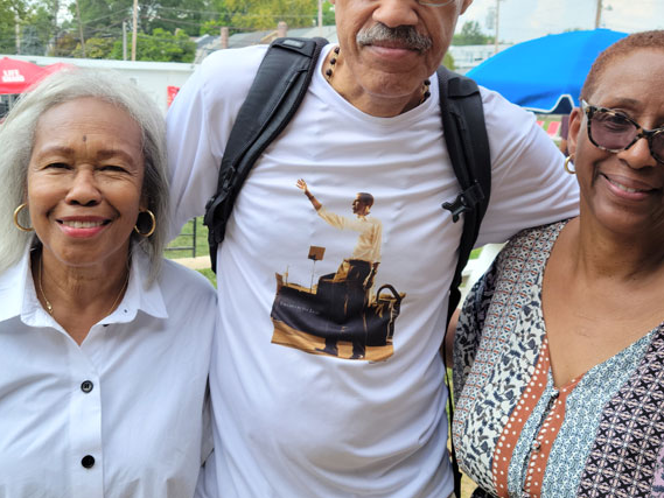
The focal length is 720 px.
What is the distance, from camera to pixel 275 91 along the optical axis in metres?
2.06

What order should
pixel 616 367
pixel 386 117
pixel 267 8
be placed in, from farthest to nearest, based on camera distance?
pixel 267 8 → pixel 386 117 → pixel 616 367

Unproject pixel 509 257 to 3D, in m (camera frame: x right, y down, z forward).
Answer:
(0.54, 0.02, 2.17)

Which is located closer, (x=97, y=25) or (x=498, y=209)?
(x=498, y=209)

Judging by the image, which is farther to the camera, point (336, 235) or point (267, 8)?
point (267, 8)

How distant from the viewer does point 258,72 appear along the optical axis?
209 cm

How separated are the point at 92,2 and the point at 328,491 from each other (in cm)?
8014

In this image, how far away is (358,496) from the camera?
6.67 ft

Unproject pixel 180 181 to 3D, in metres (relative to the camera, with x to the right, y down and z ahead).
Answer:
(-0.47, -0.21, 2.22)

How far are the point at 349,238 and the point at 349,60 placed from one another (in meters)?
0.50

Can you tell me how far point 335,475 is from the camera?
6.57 feet

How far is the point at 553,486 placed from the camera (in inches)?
66.9

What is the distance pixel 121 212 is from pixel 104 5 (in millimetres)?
79529

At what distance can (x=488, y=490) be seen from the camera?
6.19 feet

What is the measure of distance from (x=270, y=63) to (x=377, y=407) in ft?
3.40

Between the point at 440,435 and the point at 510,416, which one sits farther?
the point at 440,435

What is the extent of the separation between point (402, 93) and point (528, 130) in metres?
0.51

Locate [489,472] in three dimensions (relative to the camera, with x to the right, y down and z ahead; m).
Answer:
(0.40, 0.57, 1.84)

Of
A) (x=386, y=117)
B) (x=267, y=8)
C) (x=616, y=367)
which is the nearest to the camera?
(x=616, y=367)

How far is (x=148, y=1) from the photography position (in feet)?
249

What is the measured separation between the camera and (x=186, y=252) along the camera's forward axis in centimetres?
1055

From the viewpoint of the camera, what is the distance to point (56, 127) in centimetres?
193

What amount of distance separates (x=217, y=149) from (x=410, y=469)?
1.10 metres
